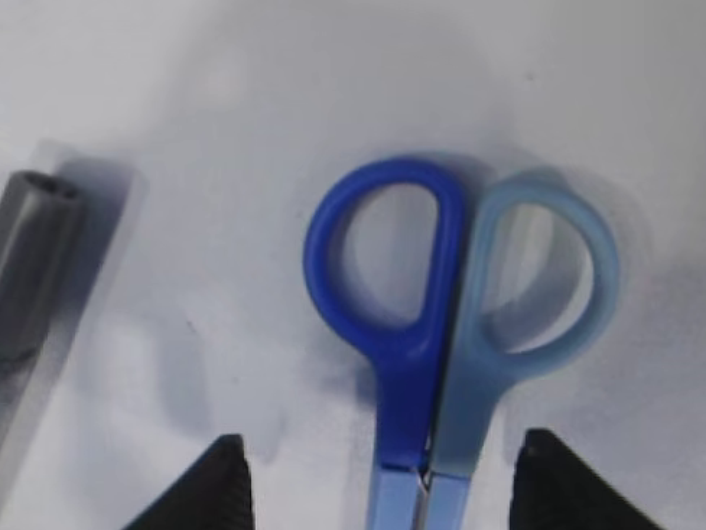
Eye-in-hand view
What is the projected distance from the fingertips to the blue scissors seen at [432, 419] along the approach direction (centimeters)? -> About 0.7 centimeters, forward only.
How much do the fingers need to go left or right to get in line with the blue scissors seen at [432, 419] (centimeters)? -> Roughly 1.0 centimeters to the right.
